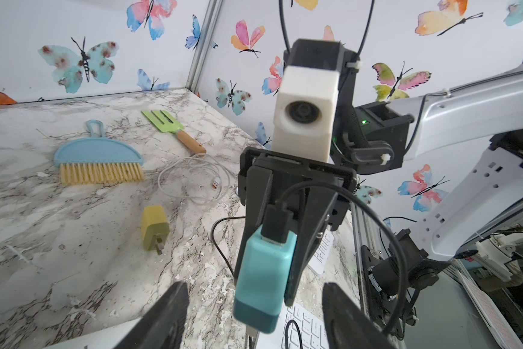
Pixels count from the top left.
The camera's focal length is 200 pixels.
Input: Nearer to the end effector: the block or the yellow charger?
Output: The block.
